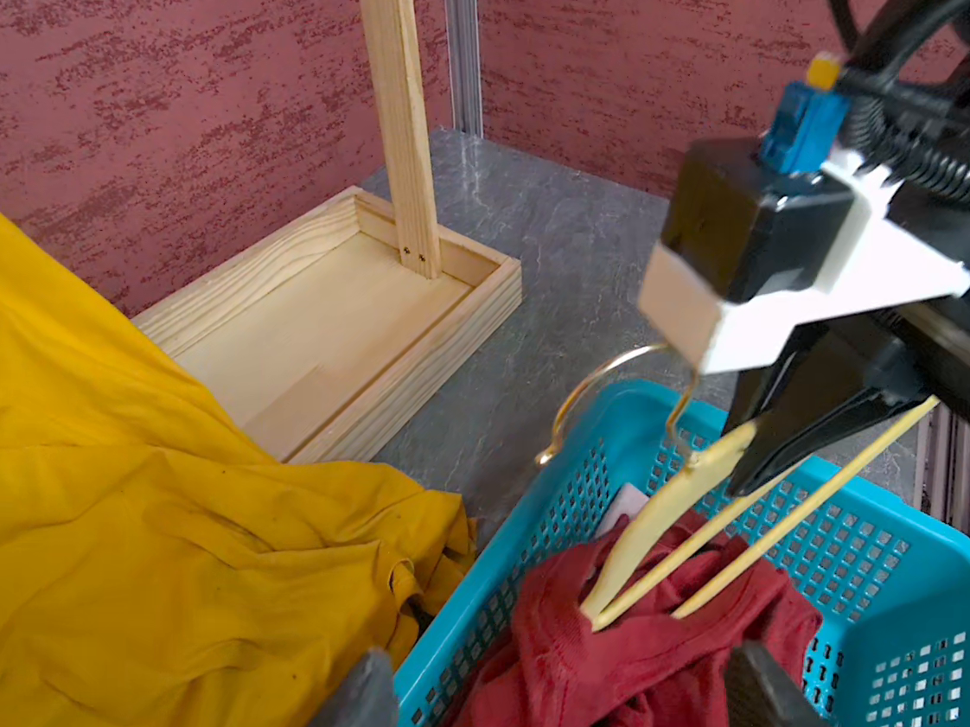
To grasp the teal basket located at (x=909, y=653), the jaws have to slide right.
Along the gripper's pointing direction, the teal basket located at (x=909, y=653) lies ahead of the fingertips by 7 in.
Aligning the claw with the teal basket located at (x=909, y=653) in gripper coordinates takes 9 in right and 9 in down.
